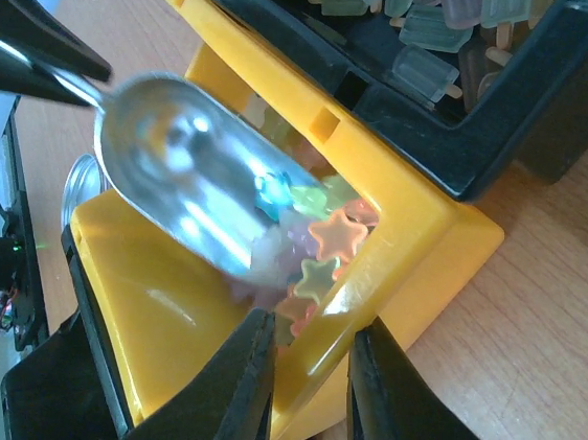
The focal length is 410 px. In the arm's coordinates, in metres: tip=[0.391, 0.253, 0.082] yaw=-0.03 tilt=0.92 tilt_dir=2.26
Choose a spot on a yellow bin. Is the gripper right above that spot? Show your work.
Yellow bin: at (168, 309)
Where the gripper would land: (316, 333)
Error right in the picture: about -0.090 m
Error up in the picture: about -0.003 m
Picture right, in the arm's axes = (cos(yaw), sin(yaw)) = (cos(-0.03), sin(-0.03)) = (1.000, -0.030)
Picture up, in the arm's axes = (-sin(yaw), cos(yaw)) = (0.030, 1.000)
Move = error right * picture right + error up * picture up = -0.090 * (1.000, -0.030) + (-0.003) * (0.030, 1.000) = (-0.090, 0.000) m
Target = tip + move = (0.391, 0.253) + (-0.090, 0.000) = (0.301, 0.253) m
Distance to move = sqrt((-0.090)^2 + 0.000^2) = 0.090 m
Lined up (within 0.02 m)? 0.090 >= 0.02, so no
